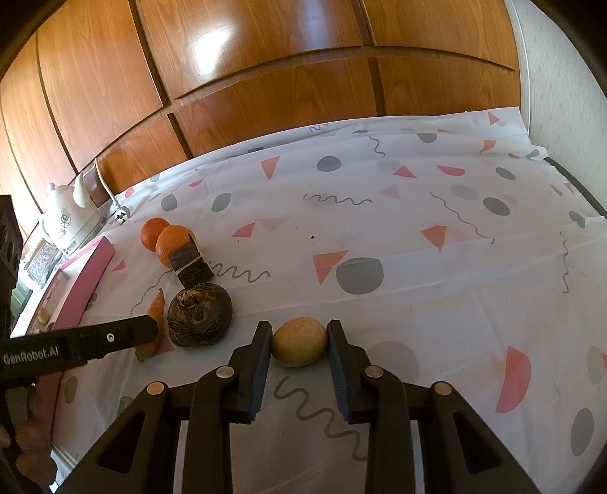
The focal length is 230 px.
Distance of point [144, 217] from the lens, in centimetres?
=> 30.4
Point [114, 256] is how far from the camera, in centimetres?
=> 25.8
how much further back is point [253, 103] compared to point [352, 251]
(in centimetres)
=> 17.5
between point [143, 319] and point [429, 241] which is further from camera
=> point [429, 241]
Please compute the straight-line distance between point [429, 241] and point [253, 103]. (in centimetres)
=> 37.1
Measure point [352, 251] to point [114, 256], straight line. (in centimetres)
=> 31.7
